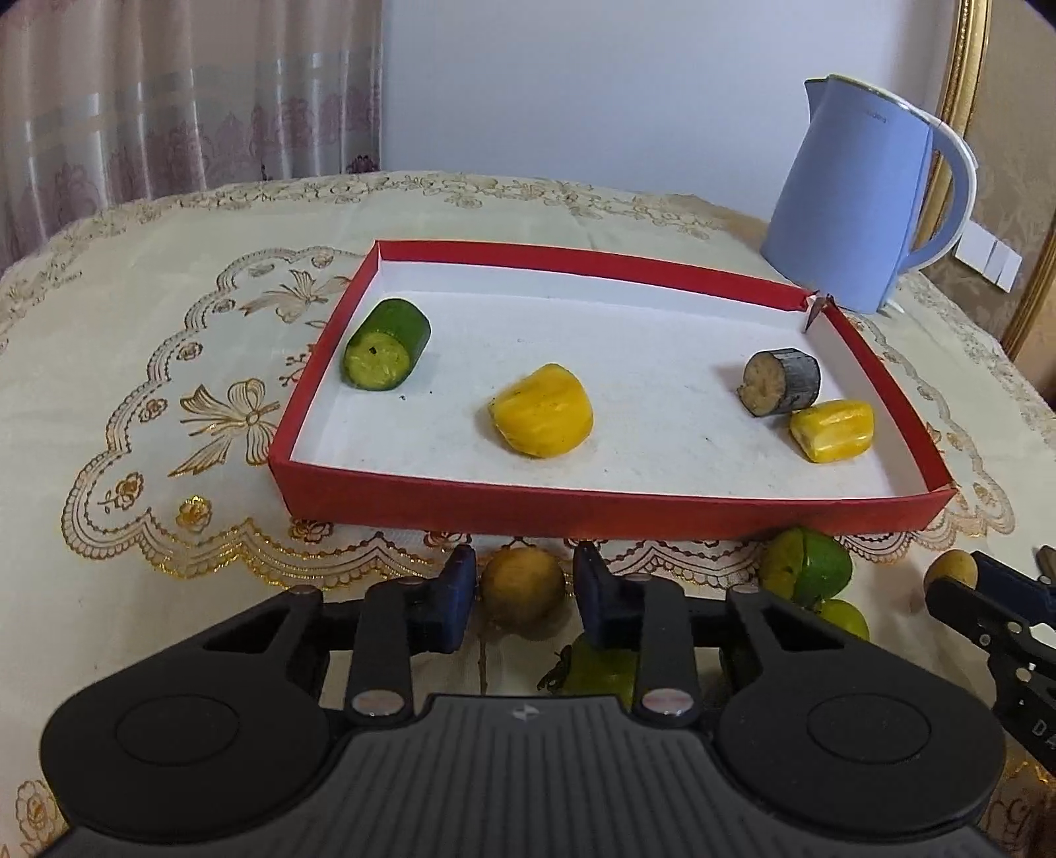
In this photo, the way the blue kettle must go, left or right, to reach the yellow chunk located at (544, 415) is left.
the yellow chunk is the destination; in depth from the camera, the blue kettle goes closer
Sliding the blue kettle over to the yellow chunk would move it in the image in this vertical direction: down.
